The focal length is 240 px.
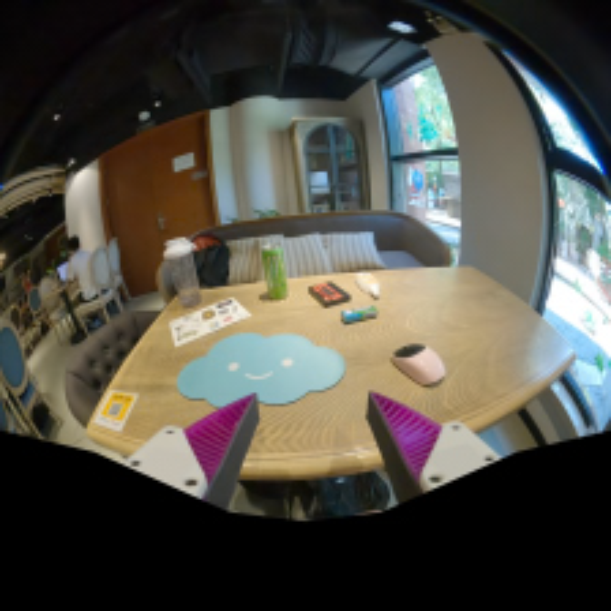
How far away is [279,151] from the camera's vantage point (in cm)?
254.2

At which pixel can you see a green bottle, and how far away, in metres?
(274,271), 0.642 metres

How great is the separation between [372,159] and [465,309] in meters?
2.51

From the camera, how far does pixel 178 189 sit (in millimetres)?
2582

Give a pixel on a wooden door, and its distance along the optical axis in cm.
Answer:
(159,175), 243.0 cm

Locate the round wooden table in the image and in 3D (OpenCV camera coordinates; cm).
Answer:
(478,328), at (41.0, 5.7, 45.5)

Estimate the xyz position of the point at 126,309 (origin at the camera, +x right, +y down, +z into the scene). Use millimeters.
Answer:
(-2477, 66, 2607)

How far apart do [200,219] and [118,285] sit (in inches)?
56.57

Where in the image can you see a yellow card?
(115, 410)

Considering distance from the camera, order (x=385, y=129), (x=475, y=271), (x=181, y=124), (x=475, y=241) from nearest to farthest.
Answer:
(x=475, y=271)
(x=475, y=241)
(x=385, y=129)
(x=181, y=124)

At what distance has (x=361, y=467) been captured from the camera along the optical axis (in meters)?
0.25

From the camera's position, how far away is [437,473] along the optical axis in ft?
0.20

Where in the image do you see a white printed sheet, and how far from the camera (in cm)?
[208,323], 59.6 cm

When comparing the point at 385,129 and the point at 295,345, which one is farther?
the point at 385,129

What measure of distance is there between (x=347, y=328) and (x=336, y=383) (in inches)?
6.59

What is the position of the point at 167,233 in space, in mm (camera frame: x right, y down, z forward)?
(-1895, -983, 2773)

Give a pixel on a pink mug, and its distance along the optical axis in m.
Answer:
(418,361), 0.363 m

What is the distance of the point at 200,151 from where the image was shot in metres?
2.44

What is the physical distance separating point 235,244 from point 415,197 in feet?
5.71

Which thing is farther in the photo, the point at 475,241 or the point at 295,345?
the point at 475,241

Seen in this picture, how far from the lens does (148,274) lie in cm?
290.8

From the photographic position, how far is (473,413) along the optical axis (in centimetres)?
27.0

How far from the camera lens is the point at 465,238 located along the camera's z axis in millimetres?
1270
